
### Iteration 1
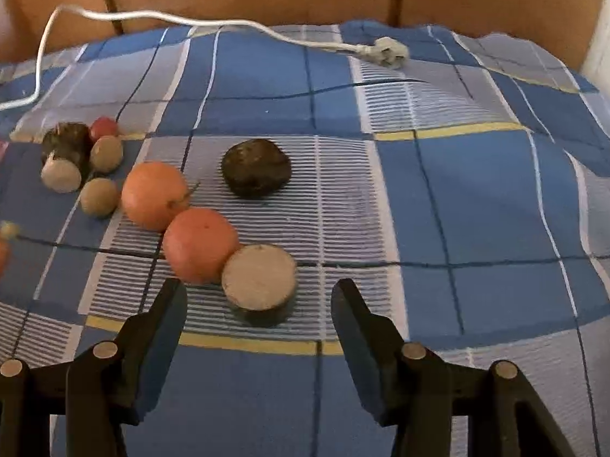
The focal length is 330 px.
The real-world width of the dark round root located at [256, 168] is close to 4.1 cm.

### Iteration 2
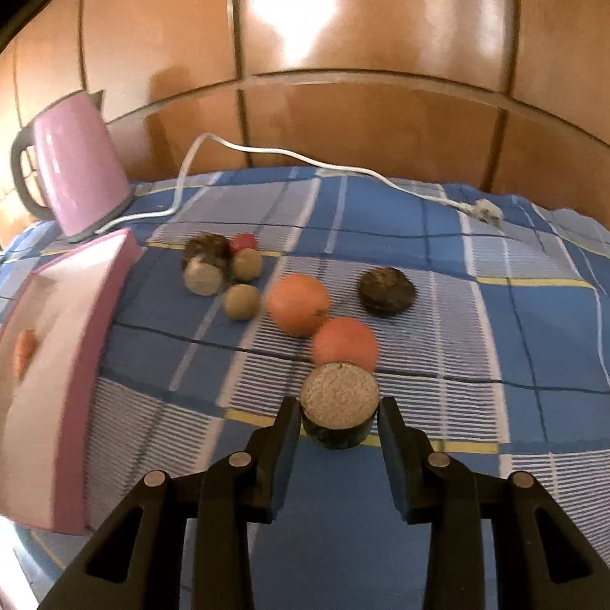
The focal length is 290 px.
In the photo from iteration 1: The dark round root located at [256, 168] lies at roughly 19.8 cm from the camera.
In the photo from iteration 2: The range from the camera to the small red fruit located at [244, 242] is 23.5 cm.
